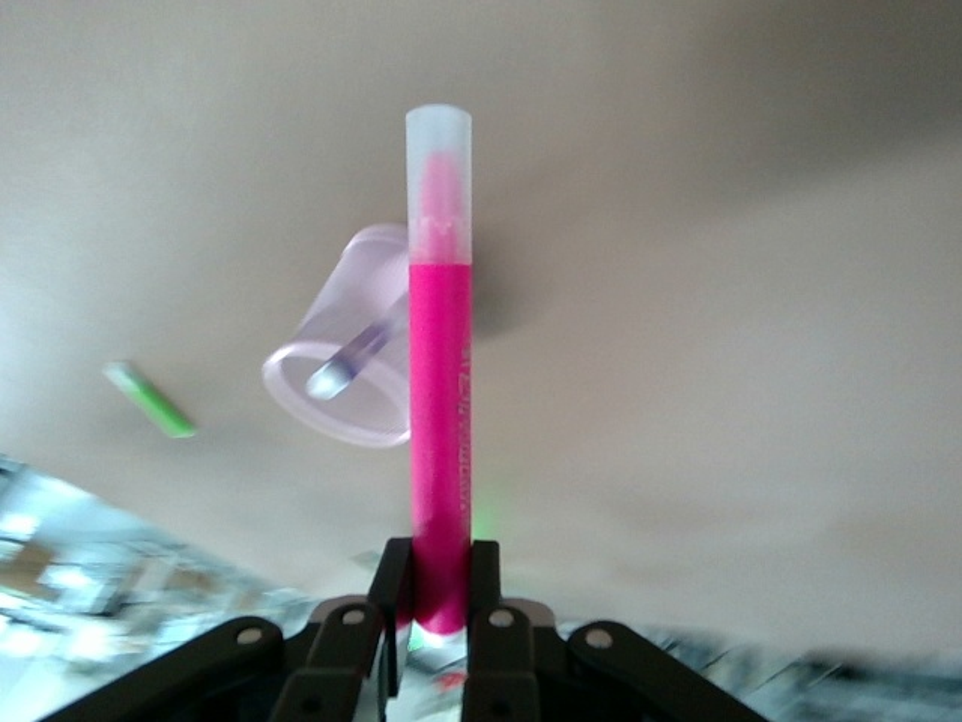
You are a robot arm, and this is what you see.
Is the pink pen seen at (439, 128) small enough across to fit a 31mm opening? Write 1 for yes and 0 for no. 1
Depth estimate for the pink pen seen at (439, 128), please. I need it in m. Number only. 0.137
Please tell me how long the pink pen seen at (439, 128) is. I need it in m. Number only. 0.128
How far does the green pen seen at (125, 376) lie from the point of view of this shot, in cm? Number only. 60.5
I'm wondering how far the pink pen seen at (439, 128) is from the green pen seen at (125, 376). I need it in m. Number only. 0.598
